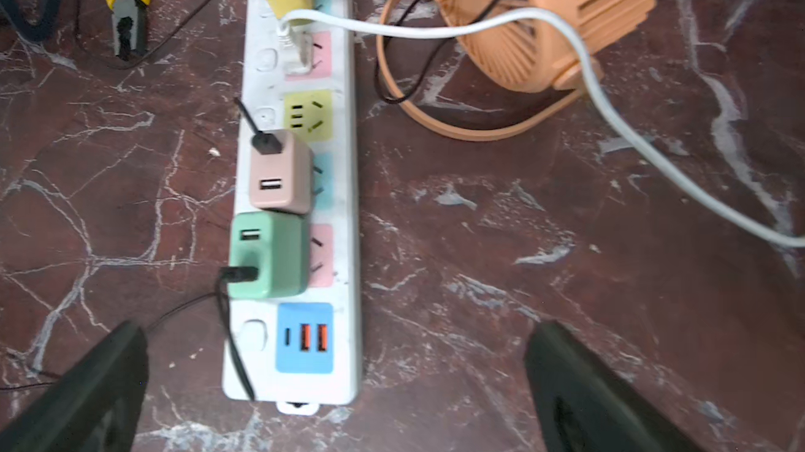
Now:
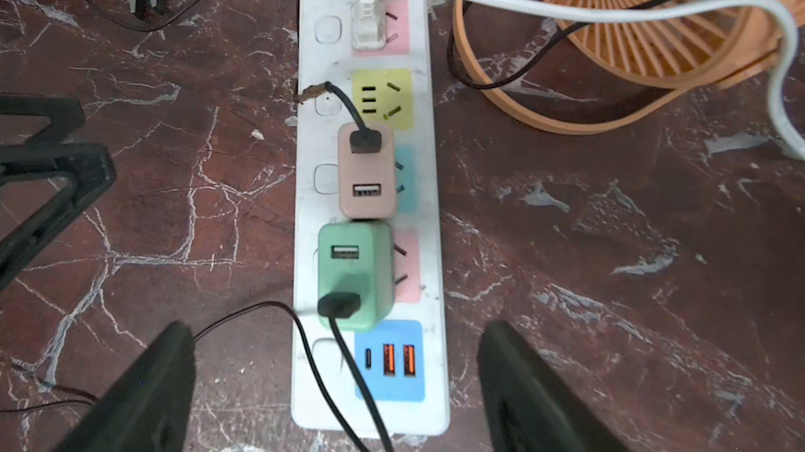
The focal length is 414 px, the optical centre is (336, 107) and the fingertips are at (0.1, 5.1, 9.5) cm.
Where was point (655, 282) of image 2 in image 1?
[553, 270]
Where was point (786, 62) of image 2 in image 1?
[587, 63]
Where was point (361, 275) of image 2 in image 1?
[260, 253]
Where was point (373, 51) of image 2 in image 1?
[301, 76]
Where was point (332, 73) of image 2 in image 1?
[267, 95]
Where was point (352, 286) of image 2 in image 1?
[253, 261]
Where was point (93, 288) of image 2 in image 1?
[75, 287]
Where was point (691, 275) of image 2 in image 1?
[586, 264]
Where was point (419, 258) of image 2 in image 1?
[333, 248]
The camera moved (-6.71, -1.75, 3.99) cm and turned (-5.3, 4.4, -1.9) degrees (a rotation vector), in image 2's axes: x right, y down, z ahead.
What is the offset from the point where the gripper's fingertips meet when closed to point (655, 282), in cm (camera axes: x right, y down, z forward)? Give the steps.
In image 1: (553, 270)
Lens distortion: small
With the camera's turn undone = (553, 270) rotated by (5.3, -4.4, 1.9) degrees = (504, 228)
Disparity in x = 504 - 655 = -151 px
Pixels from centre = 504 - 336 = 168 px
Depth = (focal length · move right - pixels from centre · move ahead) / disparity = (414 · (-6.71) - 168 · 3.99) / (-151) = (-2777.94 - 670.32) / (-151) = -3448.26 / (-151) = 22.8 cm
Right of the camera ≈ 17.7 cm
Down from the camera ≈ 9.0 cm
From the fingertips = (right, down, depth) - fingertips = (17.7, 9.0, 22.8) - (0.1, 5.1, 9.5) = (17.6, 3.9, 13.3) cm
Between the fingers? no
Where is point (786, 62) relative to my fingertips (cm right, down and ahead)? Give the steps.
In image 1: (587, 63)
Lens distortion: small
With the camera's turn undone = (587, 63) rotated by (5.3, -4.4, 1.9) degrees = (550, 34)
Disparity in x = 550 - 786 = -236 px
Pixels from centre = 550 - 336 = 214 px
Depth = (focal length · move right - pixels from centre · move ahead) / disparity = (414 · (-6.71) - 214 · 3.99) / (-236) = (-2777.94 - 853.86) / (-236) = -3631.8 / (-236) = 15.4 cm
Right of the camera ≈ 16.9 cm
Down from the camera ≈ -1.6 cm
From the fingertips = (right, down, depth) - fingertips = (16.9, -1.6, 15.4) - (0.1, 5.1, 9.5) = (16.8, -6.7, 5.9) cm
Between the fingers? no
